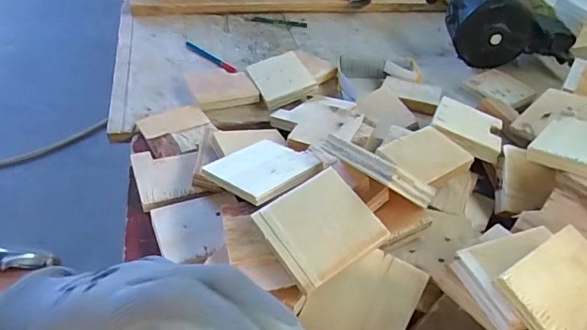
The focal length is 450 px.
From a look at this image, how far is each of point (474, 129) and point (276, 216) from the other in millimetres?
302

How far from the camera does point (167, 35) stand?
0.770 metres

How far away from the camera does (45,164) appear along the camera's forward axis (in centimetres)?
146.7

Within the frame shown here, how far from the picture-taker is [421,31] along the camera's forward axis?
2.959 feet

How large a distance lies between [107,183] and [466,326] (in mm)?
1342

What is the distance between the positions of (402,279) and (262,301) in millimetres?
218

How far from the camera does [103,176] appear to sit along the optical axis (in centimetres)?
147.5

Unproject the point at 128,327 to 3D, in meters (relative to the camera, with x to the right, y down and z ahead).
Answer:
(-0.068, 0.066, 0.184)

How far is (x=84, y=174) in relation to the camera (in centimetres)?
147.3

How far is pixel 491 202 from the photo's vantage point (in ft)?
1.730

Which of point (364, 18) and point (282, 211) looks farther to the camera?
point (364, 18)

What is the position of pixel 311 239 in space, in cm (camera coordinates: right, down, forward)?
(1.5, 6.4, 38.1)

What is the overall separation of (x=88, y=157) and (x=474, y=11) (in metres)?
1.227

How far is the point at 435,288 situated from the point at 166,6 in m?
0.684

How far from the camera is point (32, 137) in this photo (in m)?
1.545

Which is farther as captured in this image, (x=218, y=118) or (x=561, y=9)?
(x=561, y=9)

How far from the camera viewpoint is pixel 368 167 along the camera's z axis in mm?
411

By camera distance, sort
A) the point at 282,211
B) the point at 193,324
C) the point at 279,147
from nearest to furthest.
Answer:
the point at 193,324, the point at 282,211, the point at 279,147

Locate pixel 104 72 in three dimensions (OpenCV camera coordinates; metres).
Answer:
(-0.693, -0.338, 1.648)

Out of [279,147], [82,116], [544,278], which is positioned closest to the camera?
[544,278]

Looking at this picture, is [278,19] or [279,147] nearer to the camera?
[279,147]

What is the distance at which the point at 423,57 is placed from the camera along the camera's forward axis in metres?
0.826

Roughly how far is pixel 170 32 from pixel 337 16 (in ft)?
1.090
